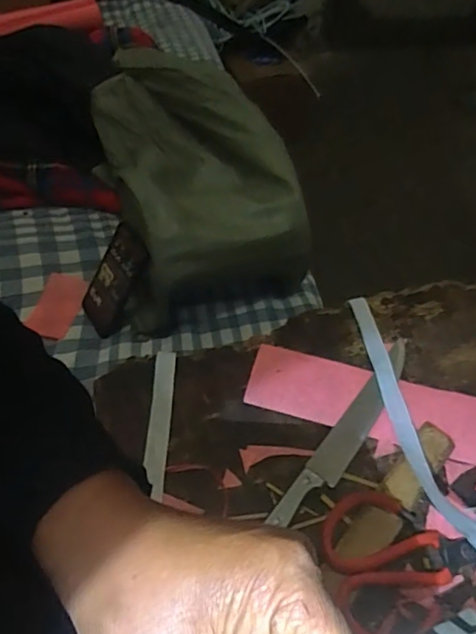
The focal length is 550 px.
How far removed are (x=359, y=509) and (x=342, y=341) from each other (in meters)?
0.177

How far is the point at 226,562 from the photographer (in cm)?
19.8

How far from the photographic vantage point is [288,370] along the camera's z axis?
0.554 m

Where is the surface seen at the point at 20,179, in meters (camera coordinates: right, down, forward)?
(-0.388, -0.246, 0.976)

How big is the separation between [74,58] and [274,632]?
1040 mm

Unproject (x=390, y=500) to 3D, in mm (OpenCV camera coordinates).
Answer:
(130, 155, 468)

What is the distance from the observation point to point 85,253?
911 millimetres

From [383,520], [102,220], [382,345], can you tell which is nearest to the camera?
[383,520]

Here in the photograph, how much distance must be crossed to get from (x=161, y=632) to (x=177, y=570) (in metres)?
0.020

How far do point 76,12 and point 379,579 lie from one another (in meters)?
1.190

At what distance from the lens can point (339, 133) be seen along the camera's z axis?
181.9cm

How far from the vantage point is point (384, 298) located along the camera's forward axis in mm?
618

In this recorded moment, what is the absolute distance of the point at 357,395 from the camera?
540 mm

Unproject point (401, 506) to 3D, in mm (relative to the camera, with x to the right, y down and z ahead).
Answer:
(138, 160, 466)

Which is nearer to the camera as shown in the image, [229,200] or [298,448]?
[298,448]

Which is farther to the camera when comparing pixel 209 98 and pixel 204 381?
pixel 209 98

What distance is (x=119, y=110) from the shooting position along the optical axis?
2.969 feet

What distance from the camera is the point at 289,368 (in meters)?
0.555

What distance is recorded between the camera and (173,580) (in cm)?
19.6

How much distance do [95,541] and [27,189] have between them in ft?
2.914

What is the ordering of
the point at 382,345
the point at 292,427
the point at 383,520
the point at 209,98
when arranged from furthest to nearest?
the point at 209,98, the point at 382,345, the point at 292,427, the point at 383,520

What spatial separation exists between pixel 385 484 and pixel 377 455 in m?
0.033
